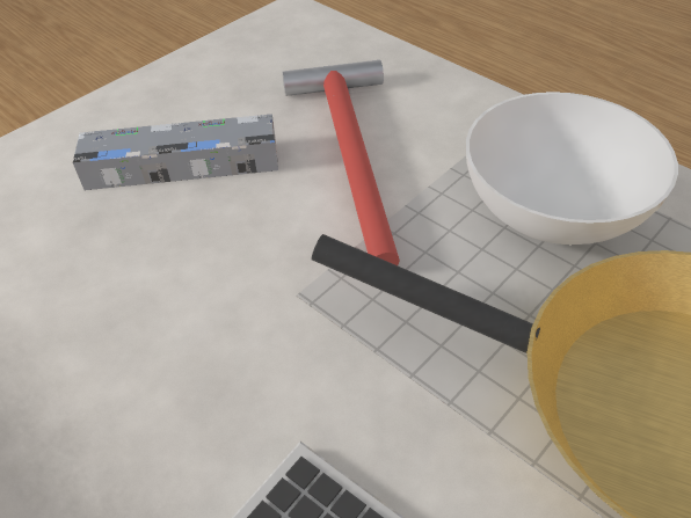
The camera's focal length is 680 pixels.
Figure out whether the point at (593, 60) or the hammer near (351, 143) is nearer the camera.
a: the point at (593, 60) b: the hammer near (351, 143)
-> b
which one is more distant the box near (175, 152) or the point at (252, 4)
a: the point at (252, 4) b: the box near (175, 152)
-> a
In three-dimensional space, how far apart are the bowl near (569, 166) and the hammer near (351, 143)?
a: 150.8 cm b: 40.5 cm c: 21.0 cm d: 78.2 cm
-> c
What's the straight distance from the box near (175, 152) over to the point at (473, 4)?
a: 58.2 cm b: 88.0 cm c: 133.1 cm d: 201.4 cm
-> d
